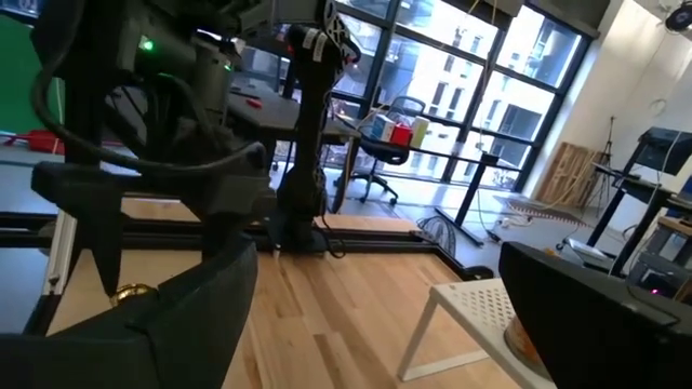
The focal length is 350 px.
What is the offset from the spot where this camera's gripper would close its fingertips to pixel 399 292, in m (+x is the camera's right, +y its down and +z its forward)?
(0.081, 0.174, 0.579)

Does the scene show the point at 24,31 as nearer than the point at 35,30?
No

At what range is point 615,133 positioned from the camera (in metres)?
5.060

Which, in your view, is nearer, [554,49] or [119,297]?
[119,297]

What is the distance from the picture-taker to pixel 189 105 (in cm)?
26.4

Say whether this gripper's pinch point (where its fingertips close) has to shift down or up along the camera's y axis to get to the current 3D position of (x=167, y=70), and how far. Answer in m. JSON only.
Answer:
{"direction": "up", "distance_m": 0.102}

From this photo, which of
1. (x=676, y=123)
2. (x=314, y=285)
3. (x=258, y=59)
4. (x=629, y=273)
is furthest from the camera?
(x=676, y=123)

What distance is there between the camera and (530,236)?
3778 mm

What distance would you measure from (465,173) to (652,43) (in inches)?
119.31

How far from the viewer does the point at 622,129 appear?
5.002 metres

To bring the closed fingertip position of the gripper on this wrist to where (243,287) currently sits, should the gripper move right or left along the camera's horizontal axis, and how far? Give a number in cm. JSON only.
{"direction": "left", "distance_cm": 4.0}

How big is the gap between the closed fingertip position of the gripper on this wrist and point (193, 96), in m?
0.224

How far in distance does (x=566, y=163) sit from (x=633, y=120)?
3.371ft

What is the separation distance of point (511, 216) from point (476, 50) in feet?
6.841

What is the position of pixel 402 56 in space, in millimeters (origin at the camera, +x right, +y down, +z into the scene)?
(573, -1580, 4006)

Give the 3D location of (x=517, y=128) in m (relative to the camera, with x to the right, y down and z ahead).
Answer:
(2.374, -0.957, 5.030)

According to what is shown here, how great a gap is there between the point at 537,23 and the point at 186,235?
5.140 meters

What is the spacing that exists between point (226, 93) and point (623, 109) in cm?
628.8

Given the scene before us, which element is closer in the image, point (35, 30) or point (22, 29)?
point (35, 30)

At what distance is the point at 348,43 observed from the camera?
50.7 centimetres

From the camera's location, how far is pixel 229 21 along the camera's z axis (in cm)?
25.6

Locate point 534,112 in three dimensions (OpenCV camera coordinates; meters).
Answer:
(2.626, -1.176, 5.025)

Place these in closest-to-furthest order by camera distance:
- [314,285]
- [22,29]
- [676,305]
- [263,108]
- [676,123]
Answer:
[676,305] < [314,285] < [263,108] < [22,29] < [676,123]

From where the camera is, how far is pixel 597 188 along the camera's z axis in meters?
5.214

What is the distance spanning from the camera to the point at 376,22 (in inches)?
144.95

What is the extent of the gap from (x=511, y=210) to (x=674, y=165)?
188.0 centimetres

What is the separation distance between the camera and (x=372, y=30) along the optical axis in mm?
3734
